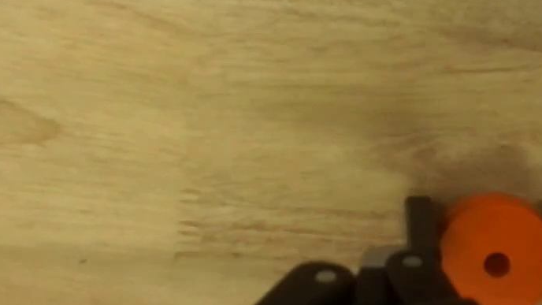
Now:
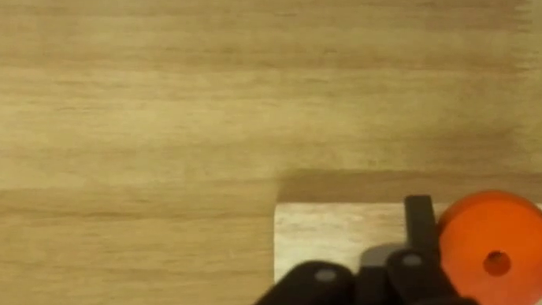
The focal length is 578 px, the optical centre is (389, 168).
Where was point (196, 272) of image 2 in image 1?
out of view
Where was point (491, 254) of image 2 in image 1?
moved
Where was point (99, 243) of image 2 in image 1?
out of view
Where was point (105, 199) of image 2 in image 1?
out of view
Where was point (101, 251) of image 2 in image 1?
out of view
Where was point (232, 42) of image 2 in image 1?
out of view
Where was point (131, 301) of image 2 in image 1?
out of view
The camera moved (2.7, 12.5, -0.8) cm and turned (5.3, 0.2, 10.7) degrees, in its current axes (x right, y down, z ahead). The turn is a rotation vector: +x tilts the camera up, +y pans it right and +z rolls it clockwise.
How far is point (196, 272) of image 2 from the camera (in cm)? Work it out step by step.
Match in image 1: out of view, so can't triangulate
Depth by eye ≈ 19.3 cm
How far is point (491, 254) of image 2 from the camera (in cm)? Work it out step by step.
Match in image 1: it moved, so can't triangulate
Depth by eye ≈ 17.3 cm
